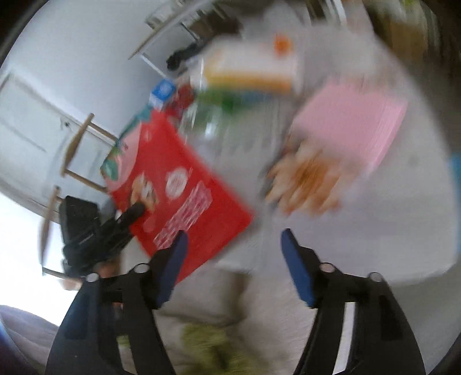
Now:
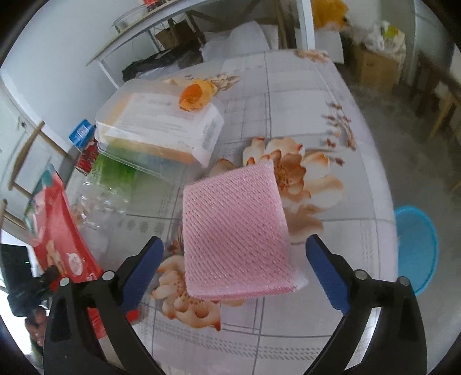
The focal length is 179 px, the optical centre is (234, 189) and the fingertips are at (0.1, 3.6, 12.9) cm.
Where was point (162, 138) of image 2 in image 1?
[265, 70]
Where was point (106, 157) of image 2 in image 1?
[206, 96]
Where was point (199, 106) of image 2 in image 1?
[287, 52]
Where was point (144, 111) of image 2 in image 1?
[243, 55]
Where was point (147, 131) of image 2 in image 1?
[251, 67]
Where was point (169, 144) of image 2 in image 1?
[272, 74]
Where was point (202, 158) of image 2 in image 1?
[297, 87]
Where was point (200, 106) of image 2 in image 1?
[288, 52]
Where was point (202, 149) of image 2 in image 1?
[296, 80]
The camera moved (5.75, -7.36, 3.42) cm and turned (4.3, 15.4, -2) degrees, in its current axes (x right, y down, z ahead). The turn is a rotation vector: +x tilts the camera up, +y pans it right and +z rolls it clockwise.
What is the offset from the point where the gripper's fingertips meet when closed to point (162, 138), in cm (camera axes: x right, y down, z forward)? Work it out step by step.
Same point in image 1: (265, 70)
Lens distortion: too large to triangulate
Depth: about 14.8 cm
Right of the camera: about -6.6 cm
Down from the camera: about -4.7 cm
From the fingertips = (right, down, depth) - fingertips = (-6.6, -4.7, 14.8) - (0.1, 3.6, 12.9) = (-6.7, -8.3, 1.9) cm
Is that point where the fingertips would close? no
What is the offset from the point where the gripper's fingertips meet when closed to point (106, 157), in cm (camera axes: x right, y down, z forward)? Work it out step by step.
Same point in image 1: (206, 96)
Lens distortion: too large to triangulate
Depth: about 18.4 cm
Right of the camera: about -16.5 cm
Down from the camera: about -4.1 cm
From the fingertips = (right, down, depth) - fingertips = (-16.5, -4.1, 18.4) - (0.1, 3.6, 12.9) = (-16.6, -7.7, 5.5) cm
Is that point where the fingertips would close? no
